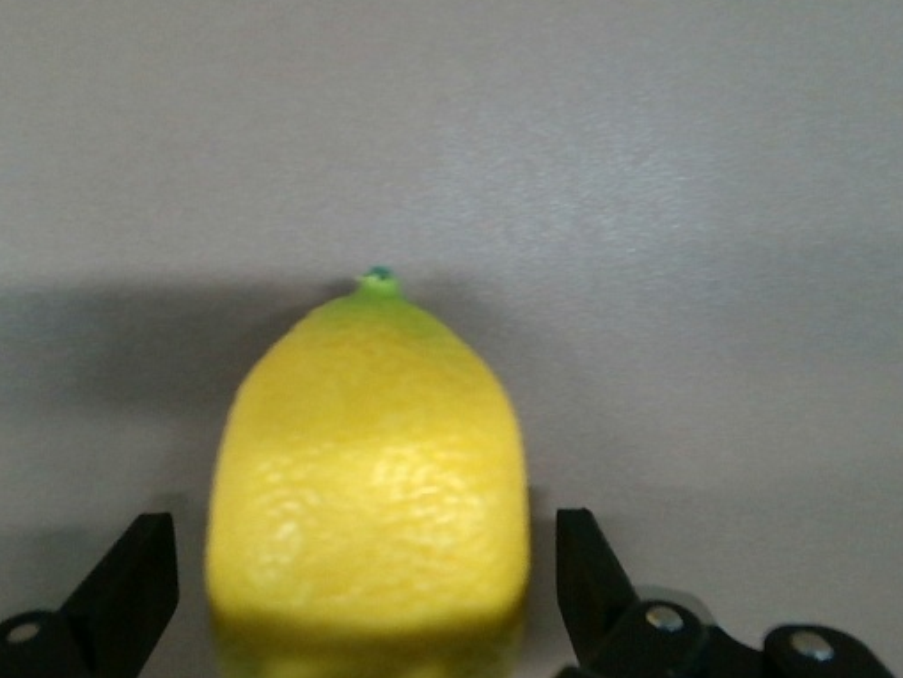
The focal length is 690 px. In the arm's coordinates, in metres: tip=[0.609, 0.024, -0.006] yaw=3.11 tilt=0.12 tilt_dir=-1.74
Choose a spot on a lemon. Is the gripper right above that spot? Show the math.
Lemon: at (369, 524)
Going straight down, the gripper lands at: (367, 524)
Error right in the picture ≈ 0.003 m
Error up in the picture ≈ 0.021 m
Picture right, in the arm's axes = (cos(yaw), sin(yaw)) = (cos(3.11), sin(3.11)) = (-1.000, 0.032)
Picture up, in the arm's axes = (-sin(yaw), cos(yaw)) = (-0.032, -1.000)
Move = error right × picture right + error up × picture up = 0.003 × (-1.000, 0.032) + 0.021 × (-0.032, -1.000) = (-0.004, -0.021) m
Target = tip + move = (0.609, 0.024) + (-0.004, -0.021) = (0.605, 0.003) m
Length of the move = √((-0.004)² + (-0.021)²) = 0.021 m
Lined up (within 0.02 m)? 0.021 ≥ 0.02, so no
